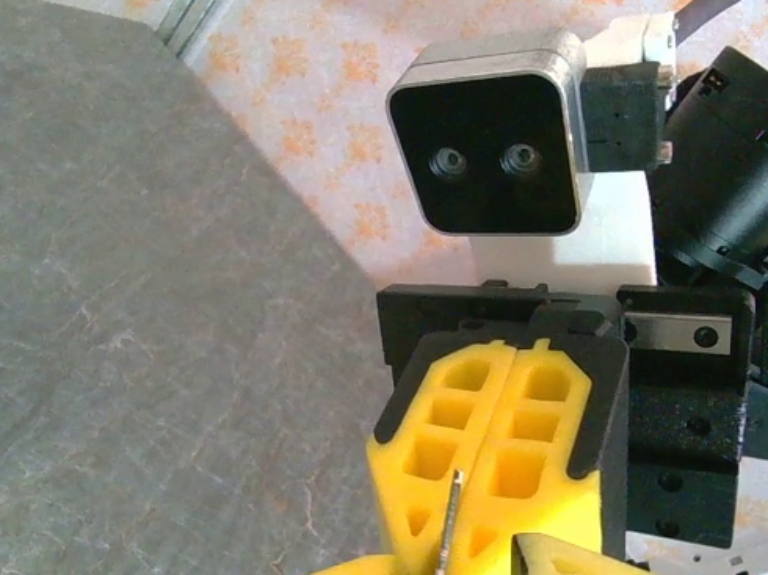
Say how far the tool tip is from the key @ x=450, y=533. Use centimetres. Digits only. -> 1.6
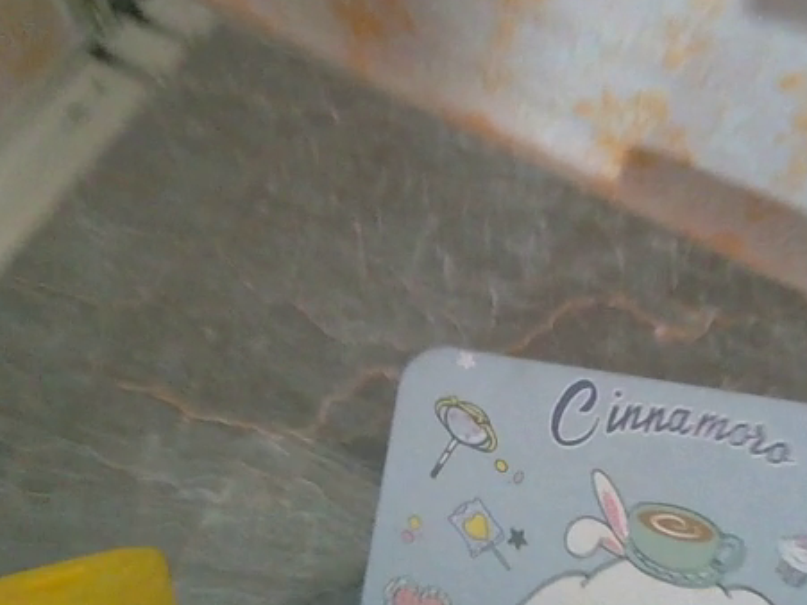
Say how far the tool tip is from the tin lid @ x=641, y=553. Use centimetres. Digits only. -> 13.2
